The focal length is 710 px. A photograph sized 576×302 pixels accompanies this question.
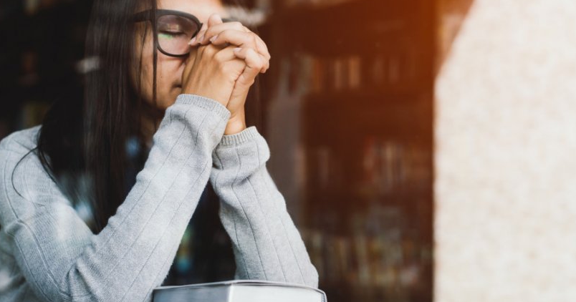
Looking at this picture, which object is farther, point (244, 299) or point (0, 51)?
point (0, 51)

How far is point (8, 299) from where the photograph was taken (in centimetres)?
122

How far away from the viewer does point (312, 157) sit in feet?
10.7

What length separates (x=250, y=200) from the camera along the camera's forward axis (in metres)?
1.11

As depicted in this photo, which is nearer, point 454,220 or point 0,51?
point 454,220

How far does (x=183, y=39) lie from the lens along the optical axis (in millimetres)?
1205

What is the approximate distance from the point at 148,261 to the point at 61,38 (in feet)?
9.45

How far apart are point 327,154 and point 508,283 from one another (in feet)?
3.18

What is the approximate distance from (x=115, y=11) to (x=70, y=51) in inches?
93.9

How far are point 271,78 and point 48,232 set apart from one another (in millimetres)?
2025

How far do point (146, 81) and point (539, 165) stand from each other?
1.89 m

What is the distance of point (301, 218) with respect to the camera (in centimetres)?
319

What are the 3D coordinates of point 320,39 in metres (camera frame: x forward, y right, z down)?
(3.16, 0.14, -0.50)

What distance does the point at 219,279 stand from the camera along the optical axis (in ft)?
5.90

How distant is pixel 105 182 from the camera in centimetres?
127

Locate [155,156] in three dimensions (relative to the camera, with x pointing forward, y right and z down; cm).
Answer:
(96, -18, 1)

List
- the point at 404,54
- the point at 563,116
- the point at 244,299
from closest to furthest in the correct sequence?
the point at 244,299 → the point at 563,116 → the point at 404,54

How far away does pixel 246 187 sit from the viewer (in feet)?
3.64

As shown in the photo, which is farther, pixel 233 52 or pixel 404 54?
pixel 404 54

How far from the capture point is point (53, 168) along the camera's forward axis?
3.84 feet

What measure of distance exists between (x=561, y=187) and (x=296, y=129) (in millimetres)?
1180

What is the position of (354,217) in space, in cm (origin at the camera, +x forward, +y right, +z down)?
(323, 30, 30)

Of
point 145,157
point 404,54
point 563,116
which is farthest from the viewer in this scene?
point 404,54
